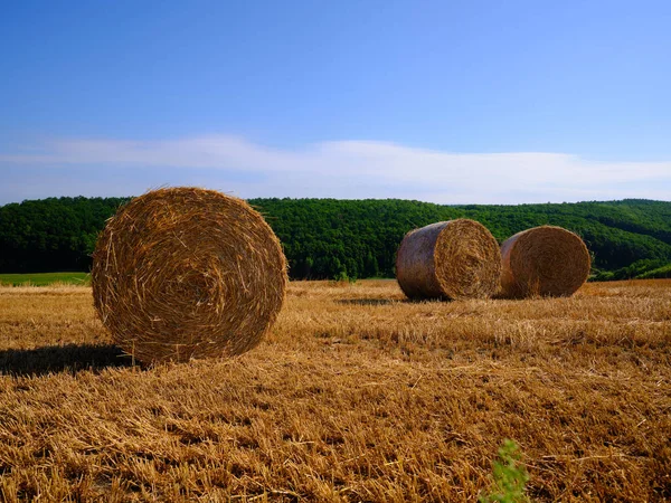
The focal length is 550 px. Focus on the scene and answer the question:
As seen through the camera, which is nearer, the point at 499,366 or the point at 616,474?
the point at 616,474

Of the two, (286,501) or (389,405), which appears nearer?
(286,501)

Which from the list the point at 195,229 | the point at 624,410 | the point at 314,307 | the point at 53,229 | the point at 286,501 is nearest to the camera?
the point at 286,501

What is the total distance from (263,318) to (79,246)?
88.8 feet

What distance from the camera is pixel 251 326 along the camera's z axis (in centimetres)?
672

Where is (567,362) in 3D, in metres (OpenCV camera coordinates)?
(2.35, 1.13, 5.53)

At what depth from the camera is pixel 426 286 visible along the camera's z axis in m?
11.9

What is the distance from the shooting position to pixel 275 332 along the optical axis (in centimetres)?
763

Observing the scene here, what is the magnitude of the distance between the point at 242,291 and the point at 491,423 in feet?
12.1

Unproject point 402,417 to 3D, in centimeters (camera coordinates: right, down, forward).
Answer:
(50, 124, 407)

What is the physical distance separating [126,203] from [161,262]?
29.9 inches

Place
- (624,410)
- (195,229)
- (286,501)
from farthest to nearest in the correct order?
(195,229), (624,410), (286,501)

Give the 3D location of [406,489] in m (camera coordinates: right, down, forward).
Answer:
(0.40, 1.33, 3.05)

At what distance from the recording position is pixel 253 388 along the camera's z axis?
16.1ft

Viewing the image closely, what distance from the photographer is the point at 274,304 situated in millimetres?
6848

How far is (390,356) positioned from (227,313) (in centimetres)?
203

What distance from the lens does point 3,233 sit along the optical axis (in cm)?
3209

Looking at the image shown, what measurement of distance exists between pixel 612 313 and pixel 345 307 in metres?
4.56

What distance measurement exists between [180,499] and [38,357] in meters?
4.18

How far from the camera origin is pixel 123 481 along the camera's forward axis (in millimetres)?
3264

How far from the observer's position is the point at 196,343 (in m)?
6.41

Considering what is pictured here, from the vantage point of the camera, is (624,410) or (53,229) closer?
(624,410)

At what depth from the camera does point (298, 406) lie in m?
4.35
